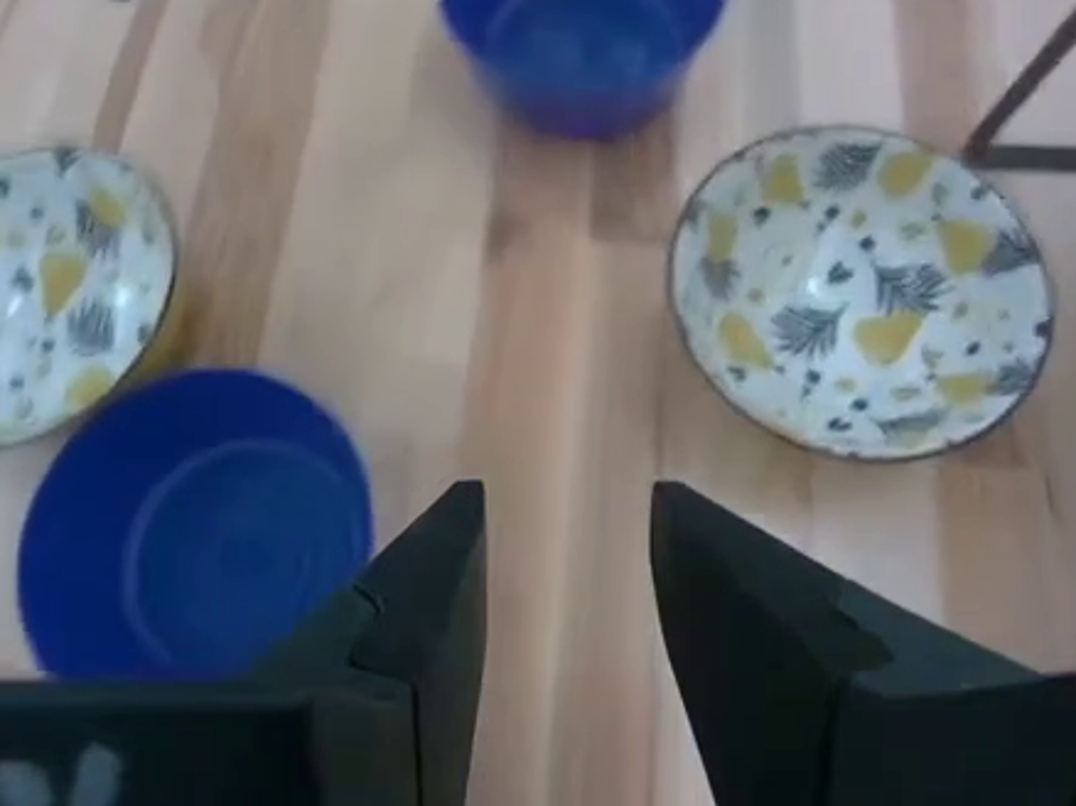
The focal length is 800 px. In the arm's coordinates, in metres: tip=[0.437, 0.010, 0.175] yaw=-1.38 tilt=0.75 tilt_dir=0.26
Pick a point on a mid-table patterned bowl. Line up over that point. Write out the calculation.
Mid-table patterned bowl: pixel (863, 288)
Spot straight below the gripper: (557, 621)
Error right in the image ≈ 0.118 m
Error up in the image ≈ 0.118 m
Image right, in the arm's axes = (cos(yaw), sin(yaw)) = (cos(-1.38), sin(-1.38)) = (0.190, -0.982)
Image up, in the arm's axes = (-sin(yaw), cos(yaw)) = (0.982, 0.190)
Move = error right × image right + error up × image up = 0.118 × (0.190, -0.982) + 0.118 × (0.982, 0.190) = (0.138, -0.093) m
Goal = tip + move = (0.437, 0.010) + (0.138, -0.093) = (0.575, -0.083) m
Distance to move = √(0.138² + (-0.093)²) = 0.166 m
Lined up before moving (within 0.02 m)? 0.166 ≥ 0.02, so no
